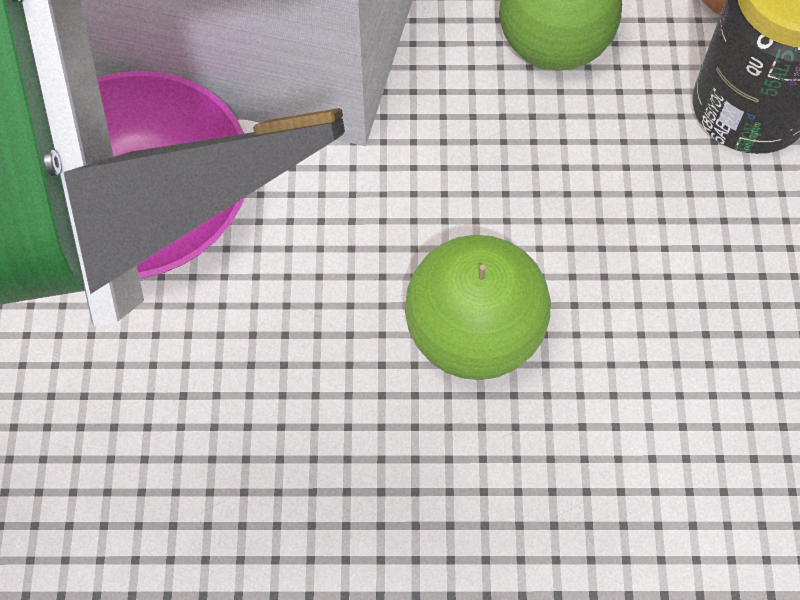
Pixel [223, 216] lies at roughly 61.7 cm from the camera.
Out of pixel [531, 345] and pixel [125, 133], closest to the camera is pixel [531, 345].
The photo places pixel [717, 65] at a depth of 61.2 cm.
The distance separating pixel [717, 65] and pixel [223, 216] is roughly 25.5 cm.
Looking through the camera, pixel [190, 79] is about 64.1 cm away.
The distance from the camera to pixel [216, 14] is 58.3 cm.
